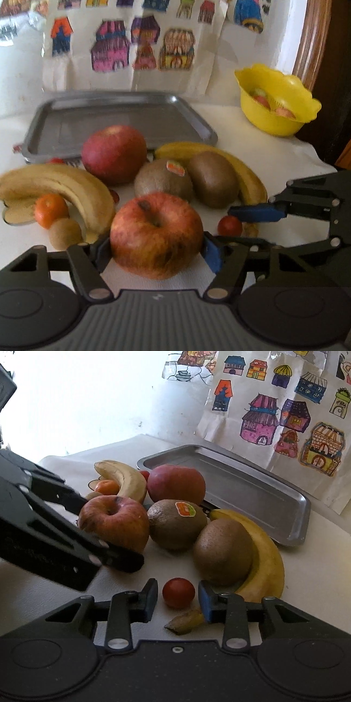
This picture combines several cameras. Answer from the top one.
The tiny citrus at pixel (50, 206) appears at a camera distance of 16 centimetres.
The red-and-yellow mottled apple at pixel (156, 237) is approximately 6 centimetres in width.
